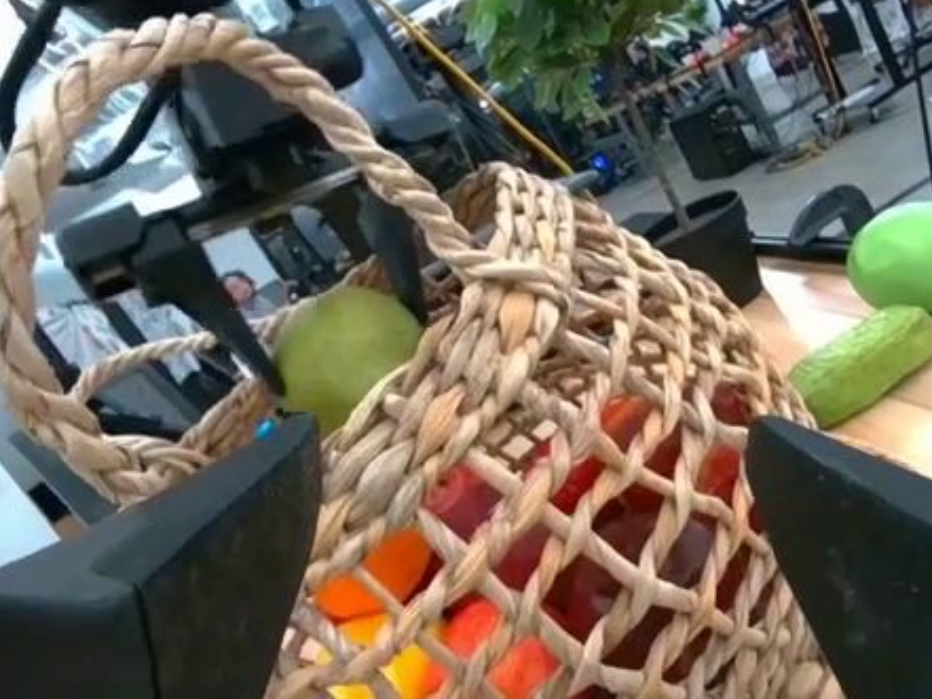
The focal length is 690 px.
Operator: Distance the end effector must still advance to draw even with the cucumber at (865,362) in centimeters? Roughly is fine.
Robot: 30 centimetres
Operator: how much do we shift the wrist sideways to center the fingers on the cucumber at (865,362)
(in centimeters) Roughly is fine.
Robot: 24 centimetres right
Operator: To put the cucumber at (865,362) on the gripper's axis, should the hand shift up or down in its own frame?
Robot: down
